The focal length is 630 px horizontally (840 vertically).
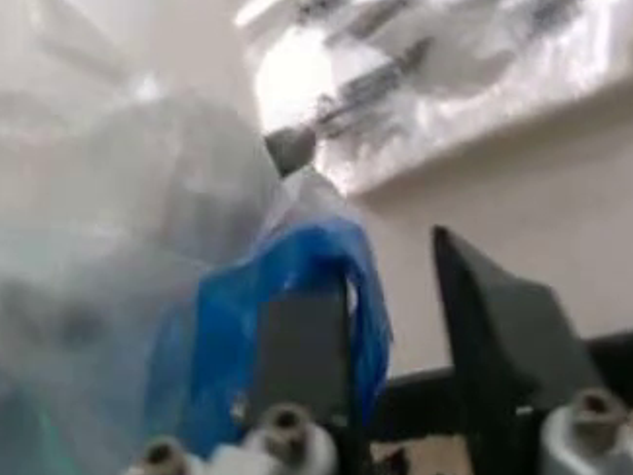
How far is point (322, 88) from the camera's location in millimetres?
513

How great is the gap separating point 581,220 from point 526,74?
11.1cm

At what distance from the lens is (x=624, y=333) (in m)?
0.475

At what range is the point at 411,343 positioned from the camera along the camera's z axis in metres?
0.581

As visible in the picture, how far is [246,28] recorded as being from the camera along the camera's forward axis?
0.537 metres

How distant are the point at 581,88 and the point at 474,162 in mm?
119

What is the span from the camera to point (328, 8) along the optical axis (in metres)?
0.495

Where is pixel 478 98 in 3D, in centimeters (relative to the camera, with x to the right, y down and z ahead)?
(11.1, -7.1, 43.4)

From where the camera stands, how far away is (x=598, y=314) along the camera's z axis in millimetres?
482

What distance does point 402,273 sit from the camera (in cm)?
56.3

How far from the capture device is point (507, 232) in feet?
1.648

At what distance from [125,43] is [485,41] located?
390 millimetres

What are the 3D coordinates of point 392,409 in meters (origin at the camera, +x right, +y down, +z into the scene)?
(0.074, 0.126, 0.608)

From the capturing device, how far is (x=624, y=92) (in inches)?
16.94

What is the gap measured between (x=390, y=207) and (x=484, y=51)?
0.503 feet

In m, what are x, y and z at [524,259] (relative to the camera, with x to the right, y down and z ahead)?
(0.167, 0.014, 0.502)
